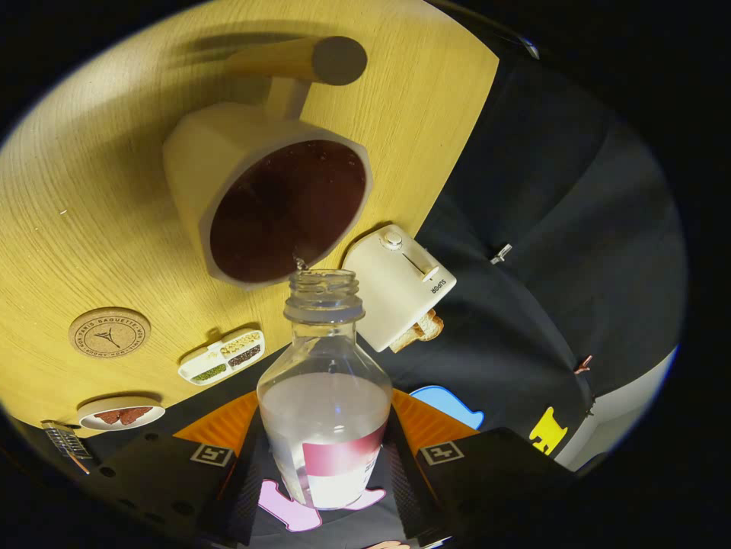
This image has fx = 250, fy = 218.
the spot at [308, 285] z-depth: 8.9 centimeters.
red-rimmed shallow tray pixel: Red-rimmed shallow tray not visible.
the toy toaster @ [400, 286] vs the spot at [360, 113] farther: The toy toaster @ [400, 286].
